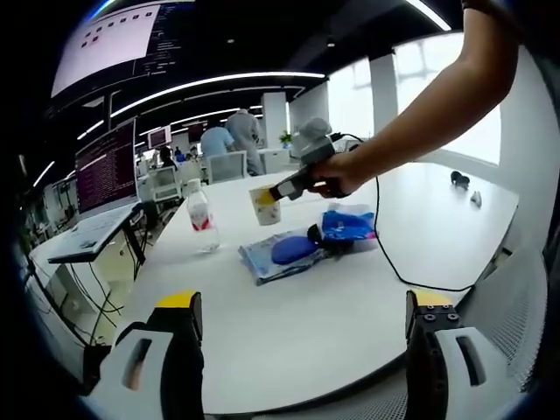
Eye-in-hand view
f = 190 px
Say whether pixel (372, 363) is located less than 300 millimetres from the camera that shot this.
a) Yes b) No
a
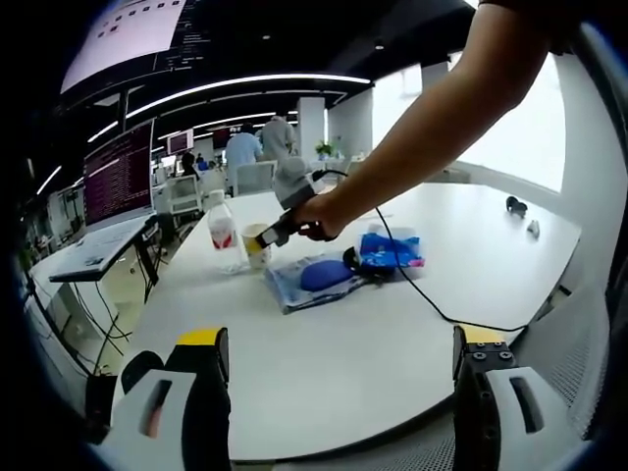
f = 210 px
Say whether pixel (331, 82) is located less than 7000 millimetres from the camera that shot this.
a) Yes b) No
a
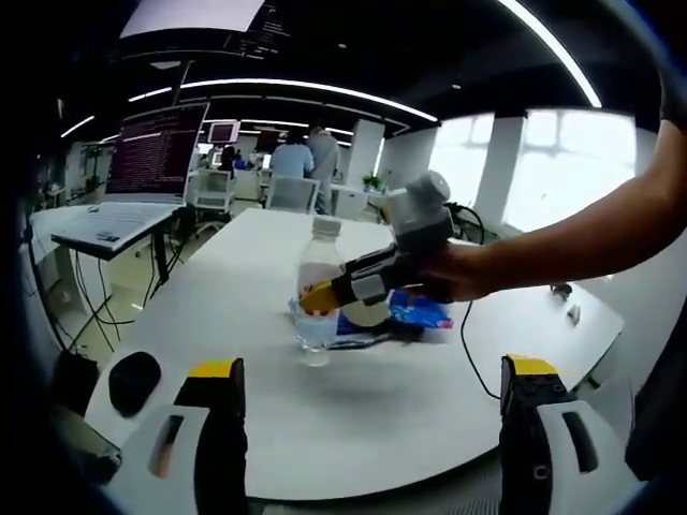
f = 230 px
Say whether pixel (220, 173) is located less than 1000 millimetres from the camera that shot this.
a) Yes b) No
b
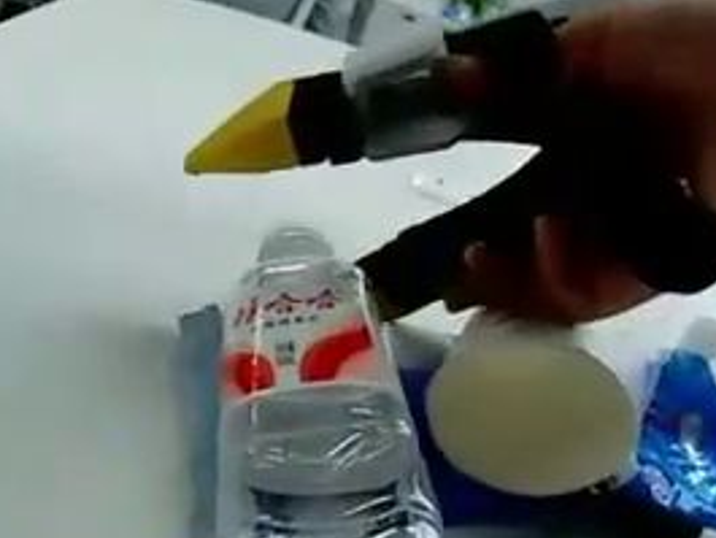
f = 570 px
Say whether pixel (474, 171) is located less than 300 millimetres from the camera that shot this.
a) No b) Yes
a
